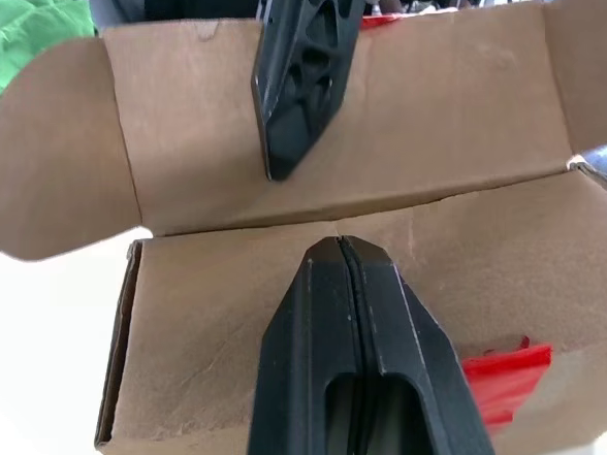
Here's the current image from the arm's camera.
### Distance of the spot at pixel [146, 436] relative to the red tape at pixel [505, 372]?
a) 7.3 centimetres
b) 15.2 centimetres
a

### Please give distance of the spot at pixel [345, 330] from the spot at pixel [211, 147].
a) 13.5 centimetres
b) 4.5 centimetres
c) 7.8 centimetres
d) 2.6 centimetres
c

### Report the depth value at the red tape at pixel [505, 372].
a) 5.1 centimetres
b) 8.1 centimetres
b

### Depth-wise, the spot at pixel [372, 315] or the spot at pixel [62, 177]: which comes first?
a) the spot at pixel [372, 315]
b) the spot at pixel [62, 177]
a

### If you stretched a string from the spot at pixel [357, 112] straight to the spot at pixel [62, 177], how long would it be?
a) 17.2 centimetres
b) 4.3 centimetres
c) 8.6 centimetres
c

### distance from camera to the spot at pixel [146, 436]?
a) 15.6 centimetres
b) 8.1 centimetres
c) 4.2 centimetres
b

